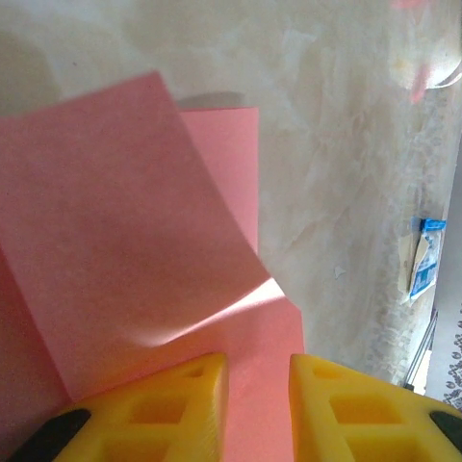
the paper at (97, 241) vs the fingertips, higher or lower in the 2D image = higher
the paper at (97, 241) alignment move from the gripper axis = left by 2.7cm, then up by 4.3cm
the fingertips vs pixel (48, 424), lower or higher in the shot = higher
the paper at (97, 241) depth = 6.4cm
